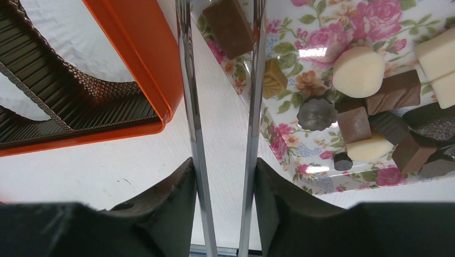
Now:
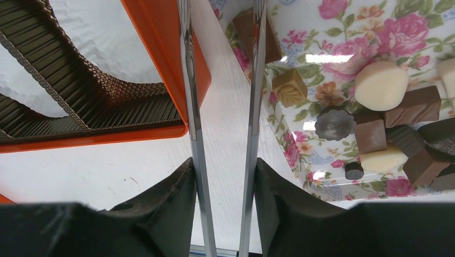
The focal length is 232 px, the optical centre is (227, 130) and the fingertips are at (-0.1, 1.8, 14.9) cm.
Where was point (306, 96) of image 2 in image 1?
[286, 87]
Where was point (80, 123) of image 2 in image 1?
[62, 124]
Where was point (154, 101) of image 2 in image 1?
[135, 99]
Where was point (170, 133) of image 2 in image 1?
[149, 130]
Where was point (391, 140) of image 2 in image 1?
[375, 127]
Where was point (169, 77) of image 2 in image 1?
[142, 75]
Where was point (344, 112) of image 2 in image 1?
[324, 101]
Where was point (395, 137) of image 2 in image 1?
[378, 125]
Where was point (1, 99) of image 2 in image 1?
out of view
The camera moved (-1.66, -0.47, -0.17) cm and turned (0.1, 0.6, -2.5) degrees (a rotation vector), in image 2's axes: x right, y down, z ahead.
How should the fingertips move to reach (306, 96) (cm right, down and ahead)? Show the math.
Match in image 1: (286, 87)
Lens distortion: small
Corrected for the turn = (286, 87) rotated by (-0.1, -0.6, 2.5) degrees = (285, 90)
Shift in x = 285 − 306 = -21 px
Pixels from centre = 285 − 227 = 58 px
Depth = (focal length × move right − pixels from centre × move ahead) ÷ shift = (232 × (-1.66) − 58 × (-0.17)) ÷ (-21) = (-385.12 − (-9.86)) ÷ (-21) = -375.26 ÷ (-21) = 17.9 cm
Right of the camera = (x − centre x) × depth ÷ focal length = (306 − 227) × 17.9 ÷ 232 = 6.1 cm
Down from the camera = (y − centre y) × depth ÷ focal length = (96 − 130) × 17.9 ÷ 232 = -2.6 cm
From the fingertips = (right, down, depth) − fingertips = (6.1, -2.6, 17.9) − (-0.1, 1.8, 14.9) = (6.2, -4.4, 3.0) cm
Between the fingers? no
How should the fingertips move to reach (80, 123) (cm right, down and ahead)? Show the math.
Match in image 1: (62, 124)
Lens distortion: small
Corrected for the turn = (62, 124) rotated by (-0.1, -0.6, 2.5) degrees = (59, 117)
Shift in x = 59 − 80 = -21 px
Pixels from centre = 59 − 227 = -168 px
Depth = (focal length × move right − pixels from centre × move ahead) ÷ shift = (232 × (-1.66) − (-168) × (-0.17)) ÷ (-21) = (-385.12 − 28.56) ÷ (-21) = -413.68 ÷ (-21) = 19.7 cm
Right of the camera = (x − centre x) × depth ÷ focal length = (80 − 227) × 19.7 ÷ 232 = -12.5 cm
Down from the camera = (y − centre y) × depth ÷ focal length = (123 − 130) × 19.7 ÷ 232 = -0.6 cm
From the fingertips = (right, down, depth) − fingertips = (-12.5, -0.6, 19.7) − (-0.1, 1.8, 14.9) = (-12.4, -2.4, 4.8) cm
Between the fingers? no
